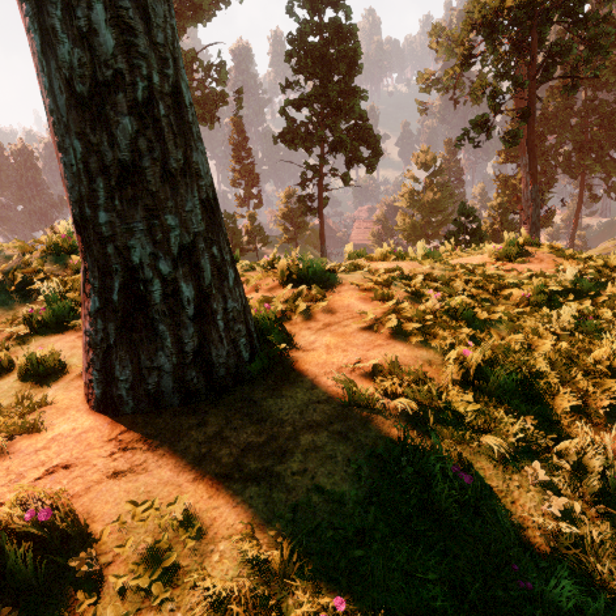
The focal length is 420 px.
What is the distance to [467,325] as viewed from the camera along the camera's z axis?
464 centimetres

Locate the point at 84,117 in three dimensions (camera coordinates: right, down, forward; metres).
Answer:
(-1.45, -1.24, 2.72)

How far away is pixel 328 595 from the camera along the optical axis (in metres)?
2.10

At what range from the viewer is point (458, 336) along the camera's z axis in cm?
432

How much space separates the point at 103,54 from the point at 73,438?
8.77ft

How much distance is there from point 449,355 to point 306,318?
5.27ft

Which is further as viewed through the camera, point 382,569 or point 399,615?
point 382,569

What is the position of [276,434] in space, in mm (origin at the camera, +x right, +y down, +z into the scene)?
(-230, 932, 3054)

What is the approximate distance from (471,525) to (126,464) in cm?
225

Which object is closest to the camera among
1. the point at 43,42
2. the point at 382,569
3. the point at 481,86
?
the point at 382,569

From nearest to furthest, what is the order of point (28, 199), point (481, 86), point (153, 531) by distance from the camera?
point (153, 531)
point (481, 86)
point (28, 199)

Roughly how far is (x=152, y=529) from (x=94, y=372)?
4.54 ft

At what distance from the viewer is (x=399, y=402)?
11.1 ft

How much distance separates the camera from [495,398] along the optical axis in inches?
138

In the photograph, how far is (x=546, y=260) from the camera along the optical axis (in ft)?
27.1

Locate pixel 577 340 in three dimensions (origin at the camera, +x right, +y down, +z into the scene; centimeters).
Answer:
(287, 35, 446)

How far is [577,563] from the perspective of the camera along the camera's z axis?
2309 millimetres

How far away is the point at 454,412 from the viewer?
339cm

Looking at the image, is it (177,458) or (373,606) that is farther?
(177,458)

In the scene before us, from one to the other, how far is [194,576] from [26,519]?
0.99m

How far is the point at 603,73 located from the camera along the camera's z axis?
41531mm

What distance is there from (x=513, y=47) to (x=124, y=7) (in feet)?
95.7

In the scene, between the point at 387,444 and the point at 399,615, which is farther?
the point at 387,444
